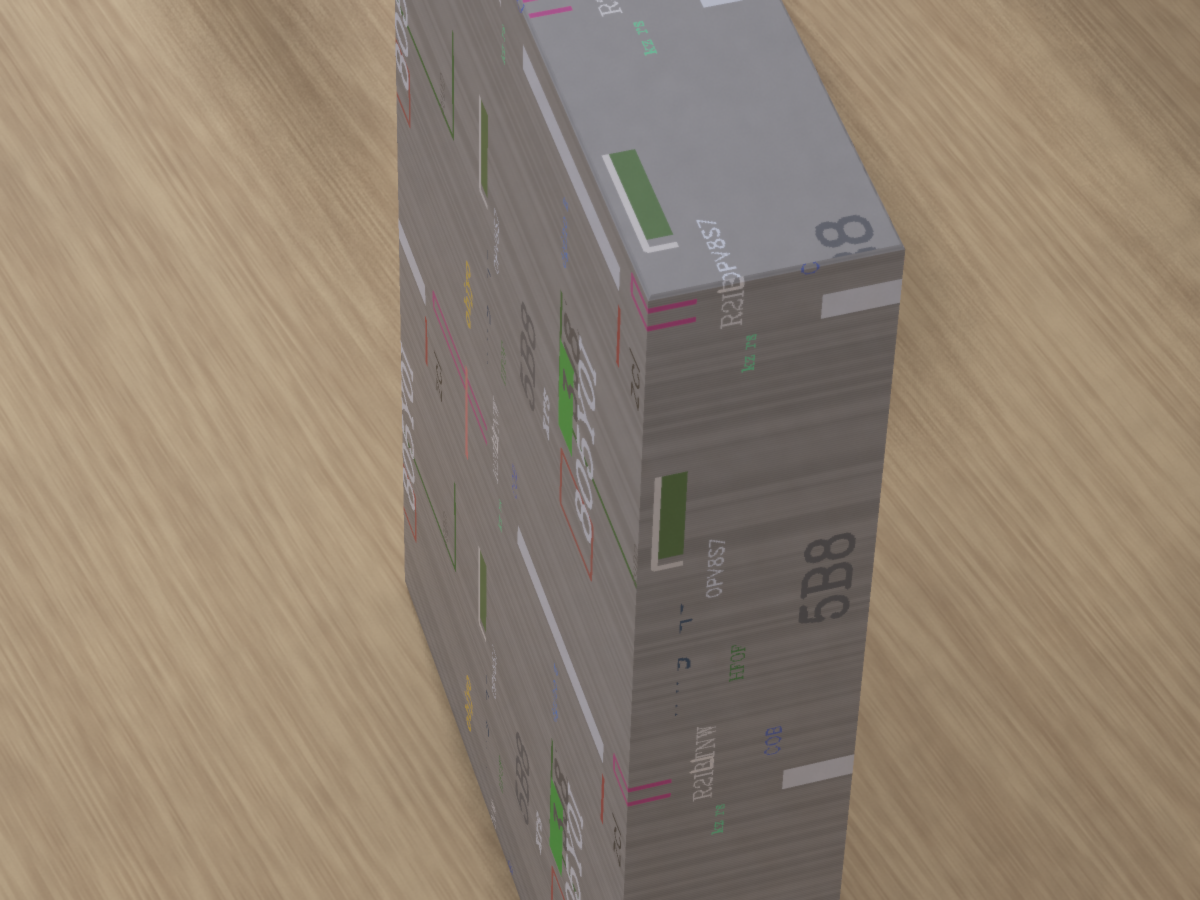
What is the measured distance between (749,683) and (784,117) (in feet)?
0.45

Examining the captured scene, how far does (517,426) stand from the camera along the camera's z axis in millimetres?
1027

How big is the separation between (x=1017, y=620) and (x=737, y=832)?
0.744ft

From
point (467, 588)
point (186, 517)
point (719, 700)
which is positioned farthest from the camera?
point (186, 517)

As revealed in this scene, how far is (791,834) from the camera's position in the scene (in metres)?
1.02

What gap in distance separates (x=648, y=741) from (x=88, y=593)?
0.29 metres

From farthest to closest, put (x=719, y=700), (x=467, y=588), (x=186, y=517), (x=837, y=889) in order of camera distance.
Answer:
(x=186, y=517), (x=467, y=588), (x=837, y=889), (x=719, y=700)

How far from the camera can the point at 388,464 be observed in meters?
1.25

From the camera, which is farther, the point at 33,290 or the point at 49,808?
the point at 33,290

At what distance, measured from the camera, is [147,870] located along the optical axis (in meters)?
1.16

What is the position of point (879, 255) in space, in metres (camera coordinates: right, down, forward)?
(0.056, -0.039, 0.885)

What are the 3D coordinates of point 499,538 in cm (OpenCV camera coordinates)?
(-2.5, 2.2, 107.7)

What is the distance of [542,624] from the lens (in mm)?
1046

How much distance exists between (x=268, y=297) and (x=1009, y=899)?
300 mm

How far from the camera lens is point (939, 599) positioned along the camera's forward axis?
4.018ft

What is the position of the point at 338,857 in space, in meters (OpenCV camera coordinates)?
(-0.069, 0.107, 1.159)

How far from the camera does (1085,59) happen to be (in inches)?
54.25

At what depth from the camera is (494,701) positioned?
112.8 centimetres

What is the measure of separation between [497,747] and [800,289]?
282mm

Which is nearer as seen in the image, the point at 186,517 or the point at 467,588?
the point at 467,588

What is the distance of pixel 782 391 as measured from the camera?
907mm

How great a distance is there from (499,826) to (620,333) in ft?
0.93
